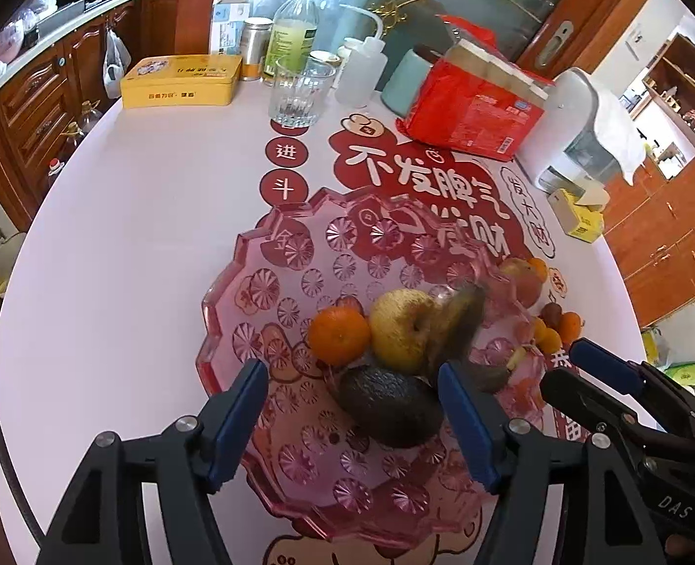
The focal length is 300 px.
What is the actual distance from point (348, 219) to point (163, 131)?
29.0 centimetres

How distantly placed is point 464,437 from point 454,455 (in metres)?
0.16

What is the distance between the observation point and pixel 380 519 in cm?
14.5

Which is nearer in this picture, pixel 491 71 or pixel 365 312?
pixel 365 312

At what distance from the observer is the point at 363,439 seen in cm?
21.2

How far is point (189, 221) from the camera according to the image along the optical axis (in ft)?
0.87

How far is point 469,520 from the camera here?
145mm

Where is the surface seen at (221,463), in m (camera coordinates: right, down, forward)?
(-0.034, 0.049, 0.067)

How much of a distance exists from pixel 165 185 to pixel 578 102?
0.70 metres

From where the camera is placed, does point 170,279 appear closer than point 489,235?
Yes

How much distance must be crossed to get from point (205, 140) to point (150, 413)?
1.029 ft

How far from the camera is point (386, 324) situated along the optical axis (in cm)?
22.3

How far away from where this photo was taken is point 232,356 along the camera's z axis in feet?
0.57

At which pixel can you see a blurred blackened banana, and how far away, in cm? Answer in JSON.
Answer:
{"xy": [455, 319], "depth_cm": 16.4}

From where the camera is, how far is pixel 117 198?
0.25m

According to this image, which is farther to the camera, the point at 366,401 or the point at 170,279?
the point at 170,279

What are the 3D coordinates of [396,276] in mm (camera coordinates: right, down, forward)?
(47, -6, 284)

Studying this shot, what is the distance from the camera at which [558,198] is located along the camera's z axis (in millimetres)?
526

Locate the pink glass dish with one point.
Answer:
(234, 298)
